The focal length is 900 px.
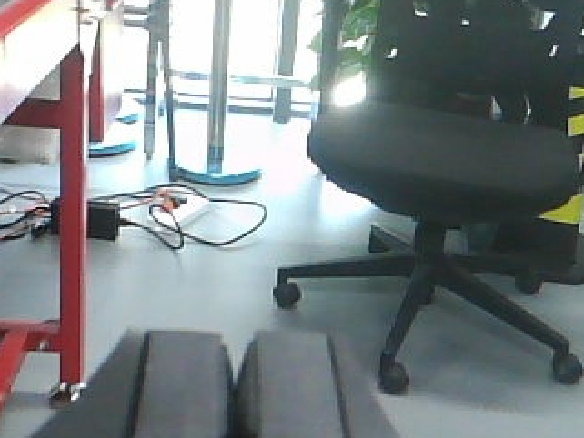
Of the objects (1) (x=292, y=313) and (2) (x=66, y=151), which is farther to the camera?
(1) (x=292, y=313)

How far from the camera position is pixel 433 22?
1990 mm

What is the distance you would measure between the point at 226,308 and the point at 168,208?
51.2 cm

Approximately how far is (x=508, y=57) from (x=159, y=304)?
3.041 feet

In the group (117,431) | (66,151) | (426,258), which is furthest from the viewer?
(426,258)

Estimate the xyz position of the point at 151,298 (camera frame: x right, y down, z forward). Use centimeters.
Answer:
(-31.0, 17.8, 198.1)

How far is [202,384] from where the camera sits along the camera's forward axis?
4.02 inches

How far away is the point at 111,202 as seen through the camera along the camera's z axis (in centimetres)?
245.5

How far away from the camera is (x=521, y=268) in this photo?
2.168 meters

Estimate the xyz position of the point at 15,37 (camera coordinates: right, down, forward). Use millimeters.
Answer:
(-291, -193, 924)

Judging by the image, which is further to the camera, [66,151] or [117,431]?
[66,151]

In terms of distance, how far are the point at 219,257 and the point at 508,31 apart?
0.850 metres

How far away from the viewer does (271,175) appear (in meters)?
2.788

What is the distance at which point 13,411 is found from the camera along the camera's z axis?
1542mm

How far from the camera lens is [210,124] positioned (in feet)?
8.880

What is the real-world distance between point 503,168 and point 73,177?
2.449 ft

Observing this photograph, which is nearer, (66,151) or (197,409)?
(197,409)

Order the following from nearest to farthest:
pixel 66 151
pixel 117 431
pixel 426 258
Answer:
pixel 117 431
pixel 66 151
pixel 426 258

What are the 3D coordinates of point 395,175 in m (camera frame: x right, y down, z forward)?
(0.184, -0.079, 1.610)

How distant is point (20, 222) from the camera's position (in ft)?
7.428

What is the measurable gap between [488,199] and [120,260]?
95.1cm

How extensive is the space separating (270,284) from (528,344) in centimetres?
57.7

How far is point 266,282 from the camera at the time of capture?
6.920 ft
